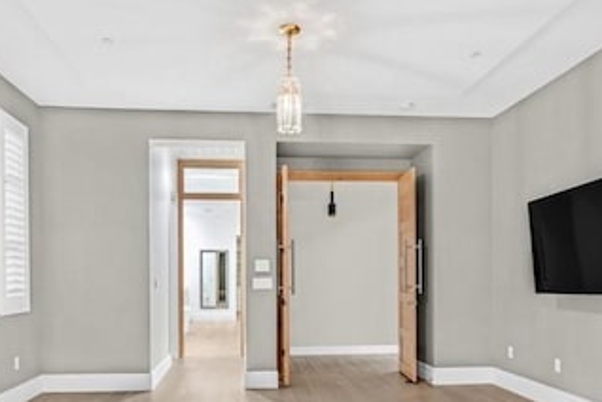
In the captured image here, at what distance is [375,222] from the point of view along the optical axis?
8.96 metres

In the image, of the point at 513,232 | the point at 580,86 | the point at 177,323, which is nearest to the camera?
the point at 580,86

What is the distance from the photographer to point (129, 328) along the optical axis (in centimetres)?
566

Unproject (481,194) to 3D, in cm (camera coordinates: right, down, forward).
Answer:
(195, -5, 627)

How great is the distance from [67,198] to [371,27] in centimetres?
348

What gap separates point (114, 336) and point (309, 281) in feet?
12.0

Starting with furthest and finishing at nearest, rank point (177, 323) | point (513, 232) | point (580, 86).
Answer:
point (177, 323)
point (513, 232)
point (580, 86)

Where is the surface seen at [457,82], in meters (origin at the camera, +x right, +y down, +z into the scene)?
(1.38, -1.02, 5.27)

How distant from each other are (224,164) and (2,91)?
10.4 feet

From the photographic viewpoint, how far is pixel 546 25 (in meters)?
4.15

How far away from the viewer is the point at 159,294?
255 inches

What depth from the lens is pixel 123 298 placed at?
224 inches

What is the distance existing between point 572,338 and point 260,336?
294cm

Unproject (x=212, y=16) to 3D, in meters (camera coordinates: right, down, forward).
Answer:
(-0.58, -1.18, 3.89)

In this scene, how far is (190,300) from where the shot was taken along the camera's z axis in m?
14.3

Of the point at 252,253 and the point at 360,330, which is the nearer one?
the point at 252,253

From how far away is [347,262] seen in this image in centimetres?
882

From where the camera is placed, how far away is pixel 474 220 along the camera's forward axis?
6.23 metres

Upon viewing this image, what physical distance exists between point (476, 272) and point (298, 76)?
2874mm

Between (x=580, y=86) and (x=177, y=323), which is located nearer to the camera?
(x=580, y=86)

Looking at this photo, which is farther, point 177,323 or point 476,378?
point 177,323

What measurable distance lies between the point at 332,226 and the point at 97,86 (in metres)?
4.53

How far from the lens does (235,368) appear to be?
7.05 m
